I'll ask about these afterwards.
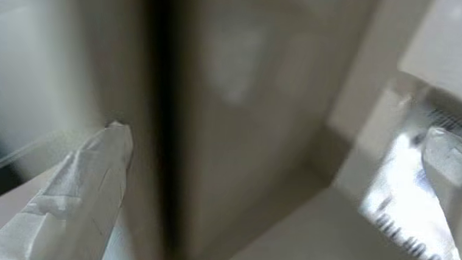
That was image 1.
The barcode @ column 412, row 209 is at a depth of 27.4 centimetres.
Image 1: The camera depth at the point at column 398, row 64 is 27.6 centimetres.
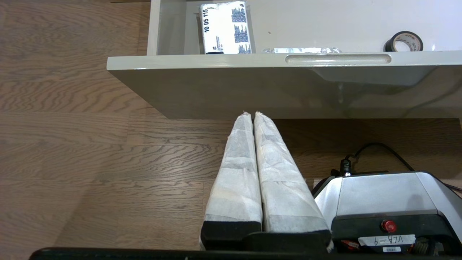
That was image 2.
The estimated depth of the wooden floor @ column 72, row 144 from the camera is 89.3 centimetres.
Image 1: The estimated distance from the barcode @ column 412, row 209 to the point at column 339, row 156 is 8.8 centimetres.
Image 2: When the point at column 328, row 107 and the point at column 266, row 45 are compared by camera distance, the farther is the point at column 266, row 45.
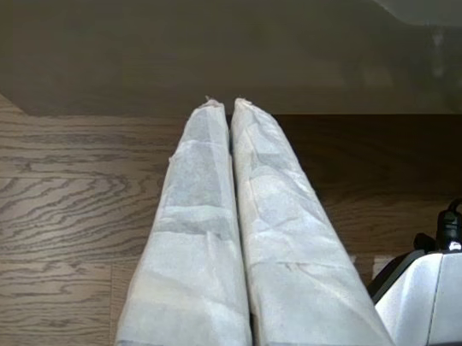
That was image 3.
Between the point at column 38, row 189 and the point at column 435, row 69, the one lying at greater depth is the point at column 38, row 189.
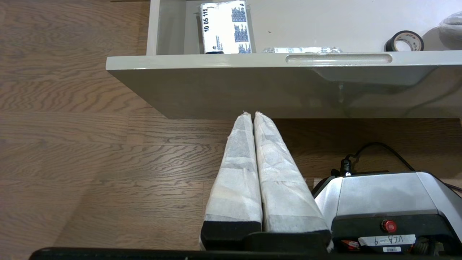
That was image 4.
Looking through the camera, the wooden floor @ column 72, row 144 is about 89.1 centimetres away.
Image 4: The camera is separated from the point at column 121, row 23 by 100.2 centimetres.
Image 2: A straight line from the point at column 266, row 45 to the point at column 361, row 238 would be 49.9 centimetres long.
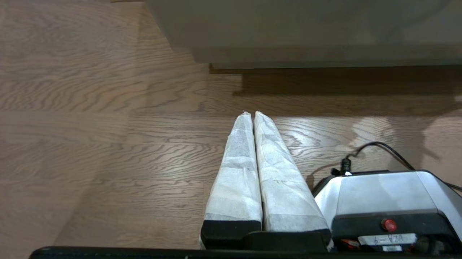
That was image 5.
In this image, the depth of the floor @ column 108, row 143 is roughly 88.4 centimetres.
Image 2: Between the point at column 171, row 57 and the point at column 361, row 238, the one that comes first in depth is the point at column 171, row 57.
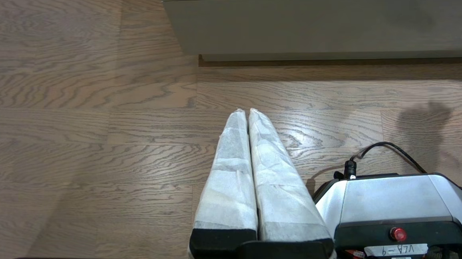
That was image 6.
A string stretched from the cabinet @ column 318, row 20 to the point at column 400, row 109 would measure 45.1 centimetres.
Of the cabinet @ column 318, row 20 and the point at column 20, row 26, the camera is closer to the cabinet @ column 318, row 20.
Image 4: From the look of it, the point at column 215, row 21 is 47.9 centimetres from the camera.
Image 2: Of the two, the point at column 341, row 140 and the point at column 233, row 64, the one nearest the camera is the point at column 233, row 64.
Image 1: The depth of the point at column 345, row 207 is 35.3 centimetres.
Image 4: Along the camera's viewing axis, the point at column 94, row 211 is 83.5 centimetres out.
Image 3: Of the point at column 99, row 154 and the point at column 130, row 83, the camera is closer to the point at column 130, row 83.
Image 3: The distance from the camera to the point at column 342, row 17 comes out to 29.7 centimetres.
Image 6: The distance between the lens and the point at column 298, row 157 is 84.5 centimetres.
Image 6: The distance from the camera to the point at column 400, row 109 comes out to 87.3 centimetres.
